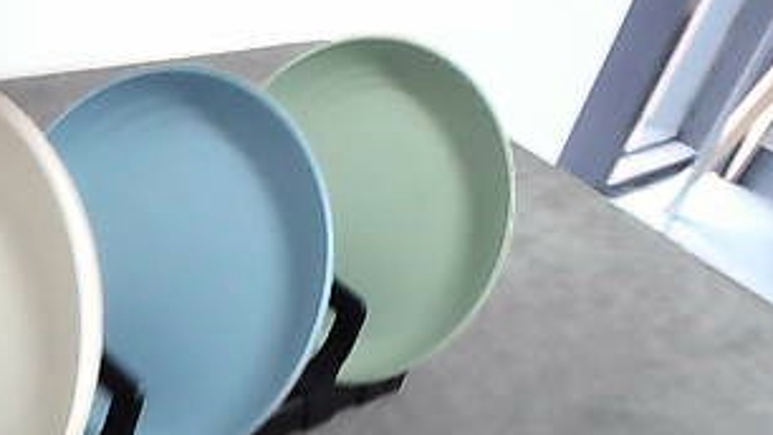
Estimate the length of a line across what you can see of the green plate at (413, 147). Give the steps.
Physical span ~ 18.6 cm
Edges: (369, 40), (446, 343)
Apparent span = sqrt((446 - 369)**2 + (343 - 40)**2) = 313 px
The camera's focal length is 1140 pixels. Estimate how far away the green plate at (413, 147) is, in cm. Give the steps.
Depth = focal length * physical span / apparent span = 1140 * 18.6 / 313 = 67.7 cm
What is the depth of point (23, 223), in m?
0.464
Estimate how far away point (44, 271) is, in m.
0.456
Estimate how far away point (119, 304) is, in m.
0.580
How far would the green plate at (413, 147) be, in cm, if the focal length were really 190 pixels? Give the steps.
Depth = focal length * physical span / apparent span = 190 * 18.6 / 313 = 11.3 cm
